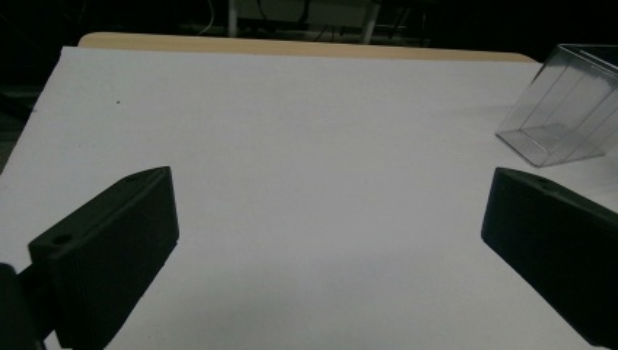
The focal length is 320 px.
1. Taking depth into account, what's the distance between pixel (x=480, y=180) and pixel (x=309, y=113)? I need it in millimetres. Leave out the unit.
167
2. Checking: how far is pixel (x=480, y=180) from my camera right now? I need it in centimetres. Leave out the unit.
28.0
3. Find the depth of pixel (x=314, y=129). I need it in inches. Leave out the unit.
11.3
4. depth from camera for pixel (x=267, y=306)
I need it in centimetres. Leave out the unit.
16.3
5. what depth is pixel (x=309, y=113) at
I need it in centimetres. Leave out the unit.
30.6
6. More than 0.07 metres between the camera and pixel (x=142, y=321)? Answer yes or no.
Yes
